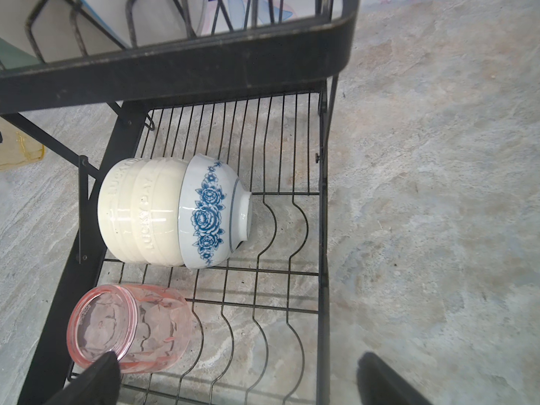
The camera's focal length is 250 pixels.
Left/right direction to push the dish rack @ <259, 377> to the pink tumbler: left.
Horizontally, the gripper falls on this side of the blue-patterned bowl @ <214, 199> in the photo: right
Vertical direction in the photo, the blue-patterned bowl @ <214, 199> to the dish rack @ <259, 377>: down.
